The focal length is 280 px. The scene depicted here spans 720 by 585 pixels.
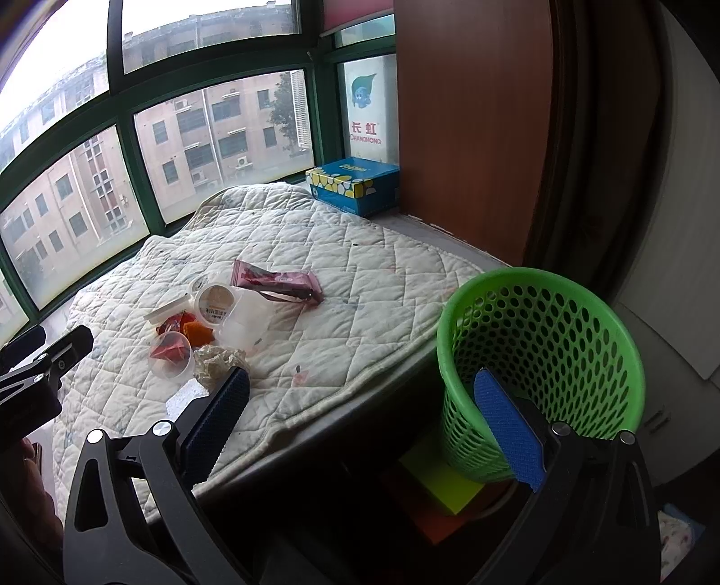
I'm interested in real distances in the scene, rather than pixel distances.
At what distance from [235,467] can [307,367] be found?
0.141 m

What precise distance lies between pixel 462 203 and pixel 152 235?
2.758 ft

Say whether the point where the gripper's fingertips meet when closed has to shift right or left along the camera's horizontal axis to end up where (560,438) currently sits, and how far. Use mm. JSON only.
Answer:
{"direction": "right", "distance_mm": 57}

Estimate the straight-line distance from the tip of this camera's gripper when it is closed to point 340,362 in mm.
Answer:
183

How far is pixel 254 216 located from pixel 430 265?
1.561 ft

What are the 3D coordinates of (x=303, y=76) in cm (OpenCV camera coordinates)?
(-19.6, -70.6, 69.9)

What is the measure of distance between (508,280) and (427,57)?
1.276 feet

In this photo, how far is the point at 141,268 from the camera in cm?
53.2

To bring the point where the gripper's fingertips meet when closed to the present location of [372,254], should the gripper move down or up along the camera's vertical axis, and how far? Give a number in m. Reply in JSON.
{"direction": "up", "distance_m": 0.099}

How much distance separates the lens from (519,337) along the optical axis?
38.1 cm

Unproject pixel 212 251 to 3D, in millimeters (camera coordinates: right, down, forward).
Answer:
(-333, -87, 549)

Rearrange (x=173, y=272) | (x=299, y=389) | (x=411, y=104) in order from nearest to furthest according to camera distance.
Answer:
1. (x=299, y=389)
2. (x=411, y=104)
3. (x=173, y=272)

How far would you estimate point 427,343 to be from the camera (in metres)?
0.330

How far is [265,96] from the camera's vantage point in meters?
0.674

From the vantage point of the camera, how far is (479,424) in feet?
0.612

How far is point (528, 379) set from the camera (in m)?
0.403

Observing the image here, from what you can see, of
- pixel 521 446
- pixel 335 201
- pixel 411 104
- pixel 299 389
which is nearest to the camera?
pixel 521 446

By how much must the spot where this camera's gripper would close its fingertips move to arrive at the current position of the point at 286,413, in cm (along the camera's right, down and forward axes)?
(-8.0, 9.1, 13.2)

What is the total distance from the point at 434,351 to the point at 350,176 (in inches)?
16.92

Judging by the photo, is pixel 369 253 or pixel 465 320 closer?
pixel 465 320

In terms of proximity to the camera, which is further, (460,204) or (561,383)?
(460,204)

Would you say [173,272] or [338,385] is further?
[173,272]

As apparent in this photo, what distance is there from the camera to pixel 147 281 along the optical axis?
0.491 metres

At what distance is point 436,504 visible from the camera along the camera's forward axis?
34.3 cm

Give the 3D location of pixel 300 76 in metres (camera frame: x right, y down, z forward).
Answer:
(-0.204, -0.704, 0.693)

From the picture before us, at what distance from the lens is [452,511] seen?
0.993 ft

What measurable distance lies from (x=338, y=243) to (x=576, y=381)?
0.475 m
